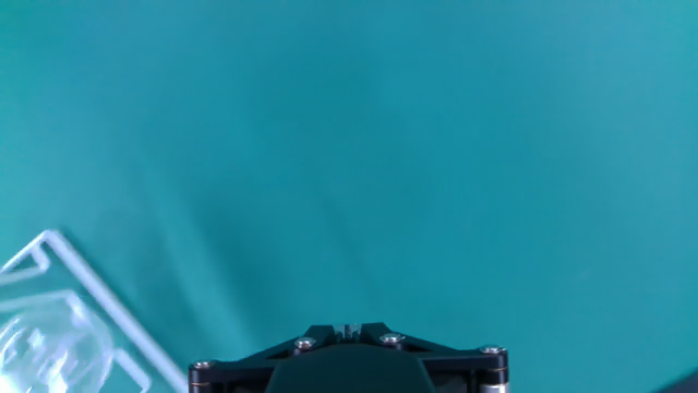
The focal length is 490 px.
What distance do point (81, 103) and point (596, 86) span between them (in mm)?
490

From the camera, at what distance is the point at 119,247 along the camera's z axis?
48.6cm

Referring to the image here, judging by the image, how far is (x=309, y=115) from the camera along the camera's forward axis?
472 millimetres

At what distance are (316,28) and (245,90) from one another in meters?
0.089

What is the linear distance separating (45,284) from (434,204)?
390 mm

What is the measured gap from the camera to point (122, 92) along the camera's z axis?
47.7cm

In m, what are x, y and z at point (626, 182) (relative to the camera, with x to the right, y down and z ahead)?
(0.256, -0.019, 0.464)

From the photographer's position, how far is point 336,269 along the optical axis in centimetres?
47.8

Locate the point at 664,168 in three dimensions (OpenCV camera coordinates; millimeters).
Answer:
(291, -33, 461)

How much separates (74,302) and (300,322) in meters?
0.223

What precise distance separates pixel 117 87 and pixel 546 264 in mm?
446

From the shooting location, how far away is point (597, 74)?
0.459 meters

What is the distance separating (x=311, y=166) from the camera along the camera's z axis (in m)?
0.474

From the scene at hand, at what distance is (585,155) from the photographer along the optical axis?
0.464 metres

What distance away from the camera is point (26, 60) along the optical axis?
479 millimetres

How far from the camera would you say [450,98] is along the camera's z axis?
466 millimetres

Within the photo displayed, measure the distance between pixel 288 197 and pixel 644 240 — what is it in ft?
1.114

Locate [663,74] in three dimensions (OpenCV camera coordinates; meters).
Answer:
(0.287, -0.119, 0.456)

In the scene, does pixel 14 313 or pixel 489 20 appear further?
pixel 14 313
